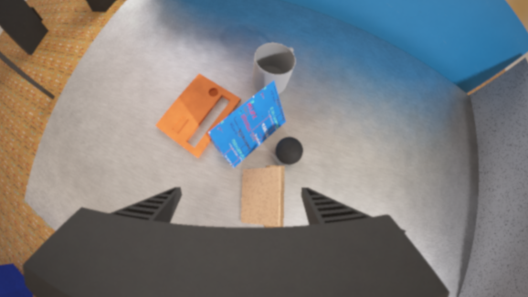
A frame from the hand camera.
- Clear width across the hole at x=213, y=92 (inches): 0.9 in
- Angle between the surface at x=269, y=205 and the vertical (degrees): 53 deg
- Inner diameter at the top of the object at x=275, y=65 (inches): 3.3 in
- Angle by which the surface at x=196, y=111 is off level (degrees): 0 deg
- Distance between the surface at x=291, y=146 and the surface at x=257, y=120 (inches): 3.3 in
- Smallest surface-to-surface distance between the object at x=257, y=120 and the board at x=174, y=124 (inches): 0.6 in
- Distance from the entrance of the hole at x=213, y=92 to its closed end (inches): 0.4 in
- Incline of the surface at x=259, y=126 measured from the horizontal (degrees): 58 deg
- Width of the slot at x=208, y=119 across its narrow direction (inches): 1.0 in
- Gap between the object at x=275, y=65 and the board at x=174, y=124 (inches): 1.9 in
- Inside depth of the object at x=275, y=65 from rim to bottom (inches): 3.3 in
